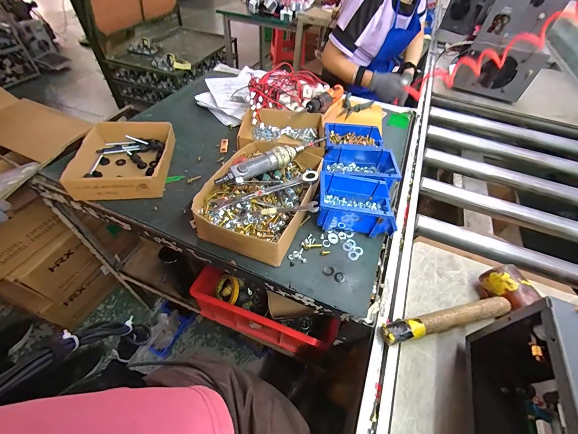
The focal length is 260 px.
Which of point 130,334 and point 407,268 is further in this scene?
point 407,268

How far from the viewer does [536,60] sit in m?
0.866

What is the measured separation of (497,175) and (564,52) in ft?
6.455

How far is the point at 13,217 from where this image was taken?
0.717 m

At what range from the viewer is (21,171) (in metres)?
0.721

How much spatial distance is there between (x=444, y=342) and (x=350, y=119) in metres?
0.616

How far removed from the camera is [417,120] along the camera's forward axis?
861mm

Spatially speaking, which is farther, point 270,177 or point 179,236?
point 270,177

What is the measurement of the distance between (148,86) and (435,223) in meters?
2.001

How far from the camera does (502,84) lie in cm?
93.8

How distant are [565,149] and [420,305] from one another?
0.965m

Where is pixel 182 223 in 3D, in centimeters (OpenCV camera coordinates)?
(-21.0, 1.4, 51.2)

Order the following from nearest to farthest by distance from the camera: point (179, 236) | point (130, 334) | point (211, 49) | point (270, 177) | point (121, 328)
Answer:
point (121, 328) → point (130, 334) → point (179, 236) → point (270, 177) → point (211, 49)

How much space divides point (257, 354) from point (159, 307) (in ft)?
1.544

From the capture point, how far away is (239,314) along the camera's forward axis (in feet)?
2.407

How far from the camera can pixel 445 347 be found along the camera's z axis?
41.6 centimetres

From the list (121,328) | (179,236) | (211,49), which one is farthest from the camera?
(211,49)

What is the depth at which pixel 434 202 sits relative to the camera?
126.5cm

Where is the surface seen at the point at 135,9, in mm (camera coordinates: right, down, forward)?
(-980, -1329, 1671)

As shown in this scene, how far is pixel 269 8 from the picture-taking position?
64.46 inches

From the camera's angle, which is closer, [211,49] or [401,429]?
[401,429]

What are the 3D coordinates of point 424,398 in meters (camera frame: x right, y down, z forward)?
(0.192, 0.257, 0.370)

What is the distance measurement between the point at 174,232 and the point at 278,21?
1738 mm
